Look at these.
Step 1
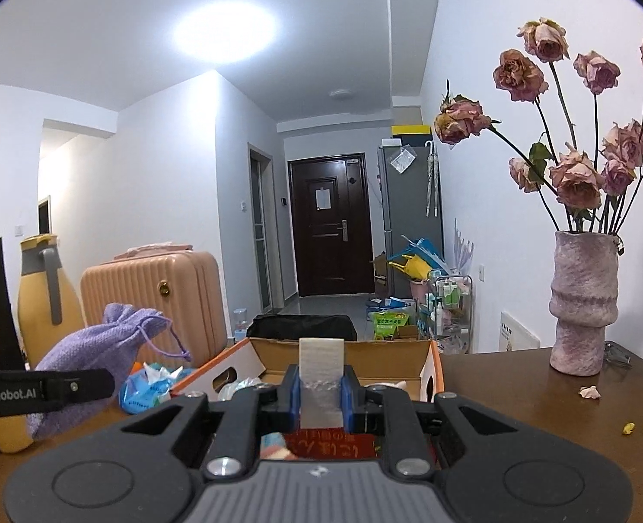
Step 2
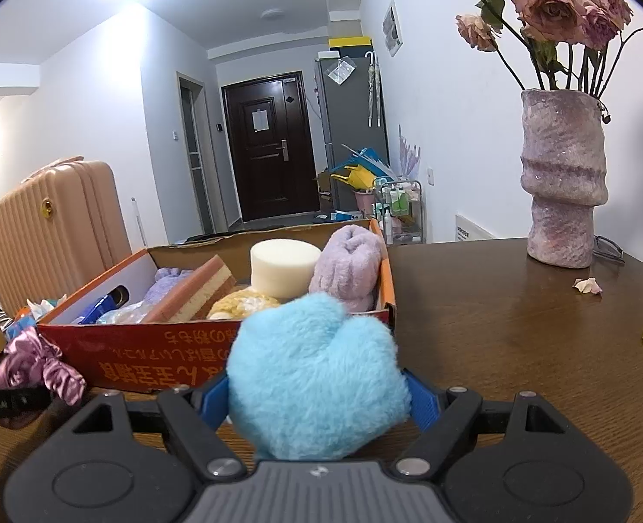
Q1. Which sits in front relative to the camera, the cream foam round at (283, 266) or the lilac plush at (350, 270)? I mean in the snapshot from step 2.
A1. The lilac plush

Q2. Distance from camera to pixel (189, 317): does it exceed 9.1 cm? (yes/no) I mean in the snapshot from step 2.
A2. Yes

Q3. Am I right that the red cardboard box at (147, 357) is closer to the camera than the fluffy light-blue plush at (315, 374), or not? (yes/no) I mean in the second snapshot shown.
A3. No

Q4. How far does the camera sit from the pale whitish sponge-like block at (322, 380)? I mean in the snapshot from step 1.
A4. Approximately 12 cm

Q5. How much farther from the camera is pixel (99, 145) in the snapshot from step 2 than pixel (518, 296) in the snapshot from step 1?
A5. 110 cm

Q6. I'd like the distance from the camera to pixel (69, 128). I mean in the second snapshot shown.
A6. Approximately 219 cm

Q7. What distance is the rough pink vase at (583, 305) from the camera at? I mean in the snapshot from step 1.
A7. Approximately 38 cm

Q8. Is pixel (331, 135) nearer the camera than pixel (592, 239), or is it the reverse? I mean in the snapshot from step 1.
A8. Pixel (592, 239)

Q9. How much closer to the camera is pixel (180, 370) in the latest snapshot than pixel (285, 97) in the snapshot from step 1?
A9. 348 cm

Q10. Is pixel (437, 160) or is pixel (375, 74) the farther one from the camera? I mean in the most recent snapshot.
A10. Pixel (375, 74)

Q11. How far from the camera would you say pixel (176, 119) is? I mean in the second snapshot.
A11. Approximately 288 cm

